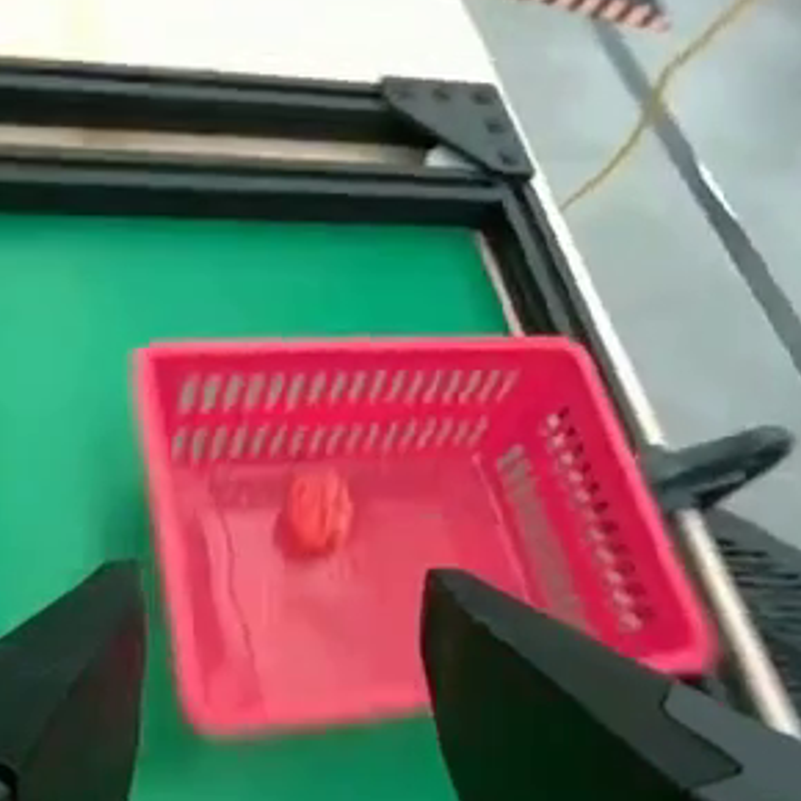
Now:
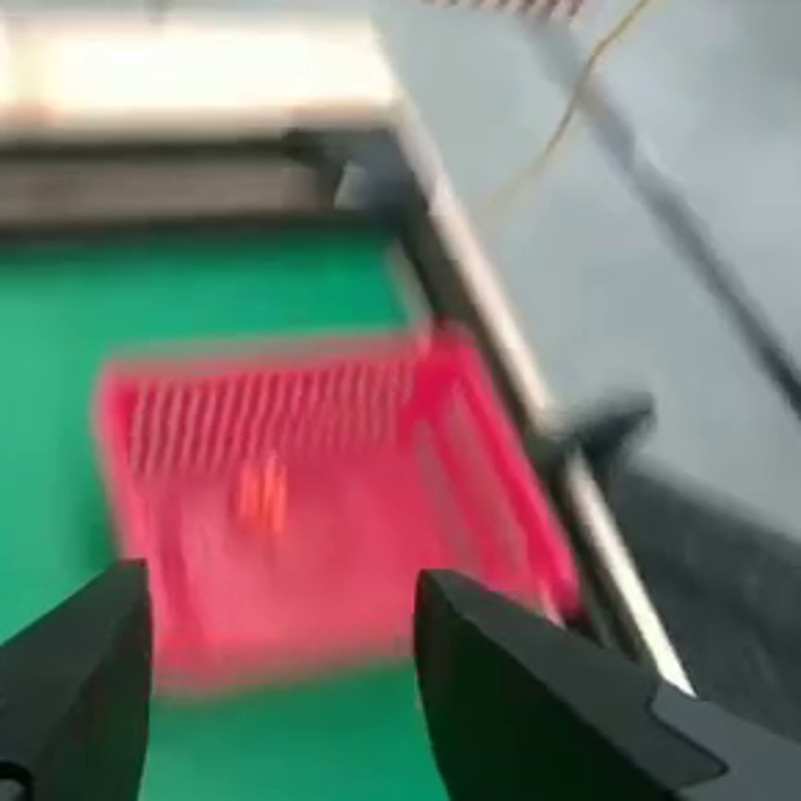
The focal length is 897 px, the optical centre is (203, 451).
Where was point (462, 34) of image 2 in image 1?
[536, 35]
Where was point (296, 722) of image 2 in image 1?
[349, 785]
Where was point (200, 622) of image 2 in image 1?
[241, 655]
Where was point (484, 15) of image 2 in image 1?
[557, 14]
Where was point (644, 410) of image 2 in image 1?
[779, 449]
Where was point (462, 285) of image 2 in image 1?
[565, 282]
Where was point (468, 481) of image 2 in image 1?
[573, 511]
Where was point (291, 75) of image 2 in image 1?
[379, 35]
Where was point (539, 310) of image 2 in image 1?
hidden
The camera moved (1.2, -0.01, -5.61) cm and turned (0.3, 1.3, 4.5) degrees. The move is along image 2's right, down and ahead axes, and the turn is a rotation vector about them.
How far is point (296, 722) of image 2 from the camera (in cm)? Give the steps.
In image 1: (349, 785)
Lens distortion: small
With the camera's turn undone = (349, 785) rotated by (-0.3, -1.3, -4.5) degrees = (354, 777)
Shift in x = 354 - 296 = 58 px
Pixels from centre = 354 - 203 = 151 px
Depth = (focal length · move right - pixels from centre · move ahead) / shift = (897 · 1.2 - 151 · (-5.61)) / 58 = (1076.4 - (-847.11)) / 58 = 1923.51 / 58 = 33.2 cm
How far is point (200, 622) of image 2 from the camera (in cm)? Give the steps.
In image 1: (241, 655)
Lens distortion: small
With the camera's turn undone = (241, 655) rotated by (-0.3, -1.3, -4.5) degrees = (237, 657)
Shift in x = 237 - 200 = 37 px
Pixels from centre = 237 - 203 = 34 px
Depth = (focal length · move right - pixels from centre · move ahead) / shift = (897 · 1.2 - 34 · (-5.61)) / 37 = (1076.4 - (-190.74)) / 37 = 1267.14 / 37 = 34.2 cm
